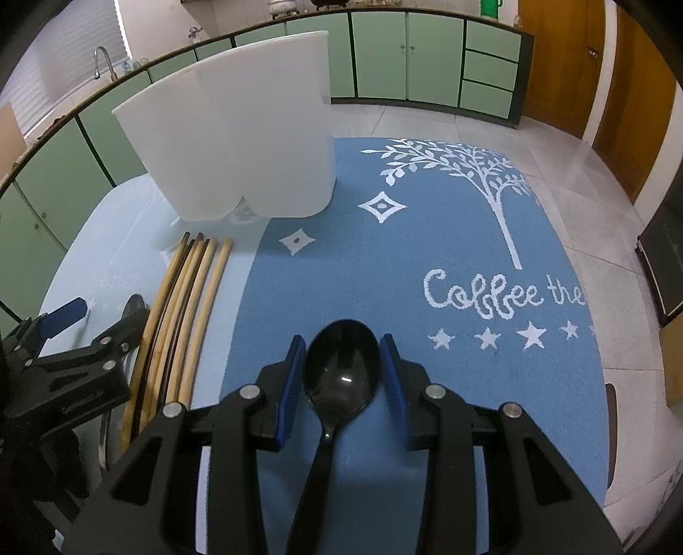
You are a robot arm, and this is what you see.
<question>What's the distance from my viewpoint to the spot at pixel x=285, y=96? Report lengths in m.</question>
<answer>About 0.11 metres.</answer>
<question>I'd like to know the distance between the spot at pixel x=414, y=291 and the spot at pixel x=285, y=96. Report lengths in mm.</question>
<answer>About 125 millimetres.</answer>
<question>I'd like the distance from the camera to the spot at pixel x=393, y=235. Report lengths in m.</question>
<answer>About 0.16 metres.</answer>
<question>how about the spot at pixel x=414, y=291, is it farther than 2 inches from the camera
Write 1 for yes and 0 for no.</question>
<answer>1</answer>
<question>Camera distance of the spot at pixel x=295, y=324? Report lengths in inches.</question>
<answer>About 5 inches.</answer>
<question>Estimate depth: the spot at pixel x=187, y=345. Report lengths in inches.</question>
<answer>About 5 inches.</answer>
